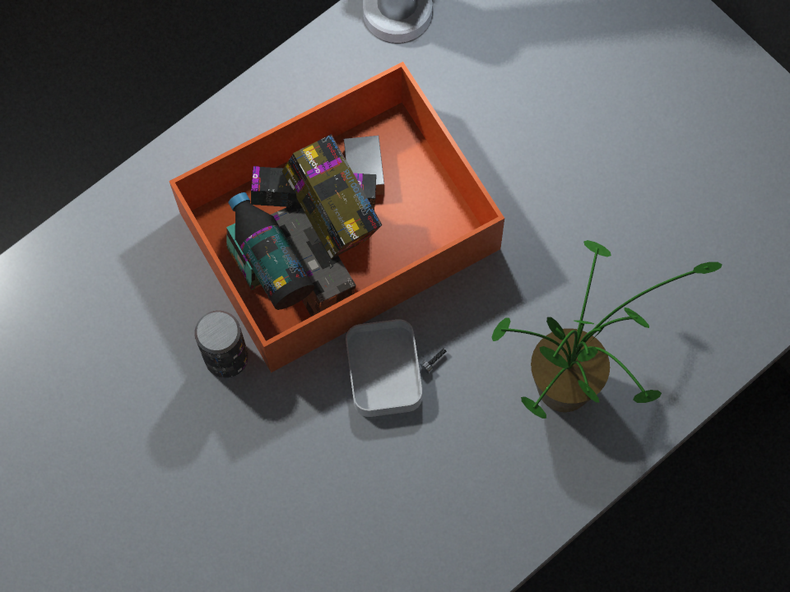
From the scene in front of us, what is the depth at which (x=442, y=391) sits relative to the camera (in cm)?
238.5

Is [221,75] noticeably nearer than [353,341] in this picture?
No

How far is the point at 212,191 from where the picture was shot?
2.469 meters

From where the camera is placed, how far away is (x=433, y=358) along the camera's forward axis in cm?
239.1

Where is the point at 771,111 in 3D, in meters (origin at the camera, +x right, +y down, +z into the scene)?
(0.596, -0.293, 2.541)

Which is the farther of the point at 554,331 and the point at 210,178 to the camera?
the point at 210,178

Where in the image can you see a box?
[365,158]

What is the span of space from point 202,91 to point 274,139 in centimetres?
121.5

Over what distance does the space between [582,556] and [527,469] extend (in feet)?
3.069

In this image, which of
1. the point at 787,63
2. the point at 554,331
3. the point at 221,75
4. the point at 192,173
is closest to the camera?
the point at 554,331

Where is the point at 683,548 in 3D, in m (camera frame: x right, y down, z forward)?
(0.579, 0.507, 3.223)

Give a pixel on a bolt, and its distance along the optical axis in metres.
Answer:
(428, 365), 2.380 metres

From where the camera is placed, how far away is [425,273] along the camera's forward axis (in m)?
2.379

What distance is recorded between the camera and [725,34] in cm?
259.0

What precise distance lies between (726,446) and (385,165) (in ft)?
3.824

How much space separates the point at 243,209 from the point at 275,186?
0.197ft

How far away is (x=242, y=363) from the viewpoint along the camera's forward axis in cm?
237.4

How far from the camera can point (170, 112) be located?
3.579 meters

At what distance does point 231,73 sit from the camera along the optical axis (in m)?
3.612
